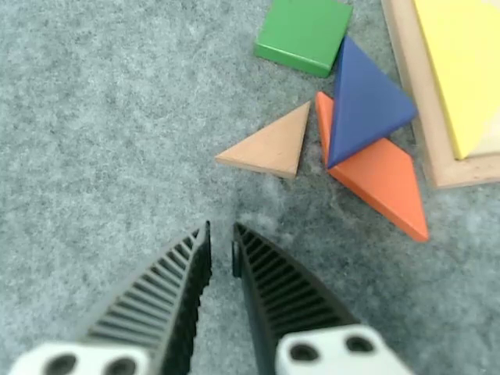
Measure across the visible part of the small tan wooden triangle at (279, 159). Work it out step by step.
Physical size ~ 2.4 cm
Edges: (261, 128), (290, 177)
Size in the image = sqrt((290 - 261)**2 + (177 - 128)**2) = 57 px
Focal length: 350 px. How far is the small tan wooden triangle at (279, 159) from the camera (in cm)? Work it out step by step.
Distance from the camera = focal length * physical size / size in the image = 350 * 2.4 / 57 = 14.7 cm
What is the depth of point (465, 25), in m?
0.156
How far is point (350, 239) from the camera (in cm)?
14.8
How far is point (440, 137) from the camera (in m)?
0.146
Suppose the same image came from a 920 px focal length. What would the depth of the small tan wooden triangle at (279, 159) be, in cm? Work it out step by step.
Distance from the camera = focal length * physical size / size in the image = 920 * 2.4 / 57 = 38.7 cm
